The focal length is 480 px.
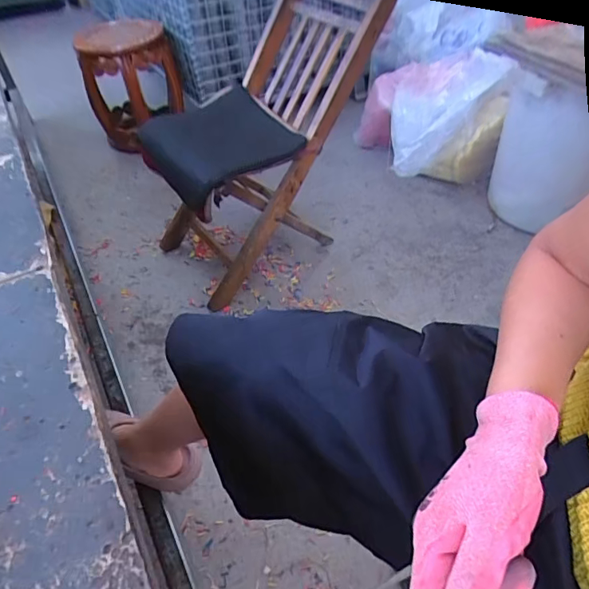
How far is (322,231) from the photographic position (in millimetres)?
1365

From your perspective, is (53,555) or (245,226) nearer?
(53,555)

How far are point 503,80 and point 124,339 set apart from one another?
1261 mm

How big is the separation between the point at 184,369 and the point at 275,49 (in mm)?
996

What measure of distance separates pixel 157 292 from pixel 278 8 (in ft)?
2.563

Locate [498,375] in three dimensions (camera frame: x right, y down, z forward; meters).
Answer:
(0.148, 0.059, 0.347)

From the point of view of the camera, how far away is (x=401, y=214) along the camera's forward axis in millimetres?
1429

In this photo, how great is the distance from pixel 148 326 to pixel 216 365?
2.454 feet

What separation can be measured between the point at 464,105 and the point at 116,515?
1388 millimetres

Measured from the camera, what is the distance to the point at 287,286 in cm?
125.2

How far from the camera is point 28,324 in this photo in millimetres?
482

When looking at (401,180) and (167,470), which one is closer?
(167,470)

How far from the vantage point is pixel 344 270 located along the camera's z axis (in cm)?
127.7

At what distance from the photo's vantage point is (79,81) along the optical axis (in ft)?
7.734

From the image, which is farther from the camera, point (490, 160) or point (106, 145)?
point (106, 145)

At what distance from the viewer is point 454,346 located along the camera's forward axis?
48.0 centimetres

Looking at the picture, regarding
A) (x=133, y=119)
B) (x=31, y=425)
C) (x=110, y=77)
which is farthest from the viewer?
(x=133, y=119)

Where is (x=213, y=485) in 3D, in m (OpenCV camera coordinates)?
(-0.155, 0.365, 0.909)

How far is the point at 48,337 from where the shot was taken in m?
0.467

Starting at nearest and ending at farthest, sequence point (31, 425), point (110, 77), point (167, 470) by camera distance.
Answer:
1. point (31, 425)
2. point (167, 470)
3. point (110, 77)

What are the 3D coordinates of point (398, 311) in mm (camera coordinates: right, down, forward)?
(255, 42, 1168)

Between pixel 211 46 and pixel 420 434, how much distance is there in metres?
1.320

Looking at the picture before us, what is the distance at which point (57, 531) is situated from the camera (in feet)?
1.119
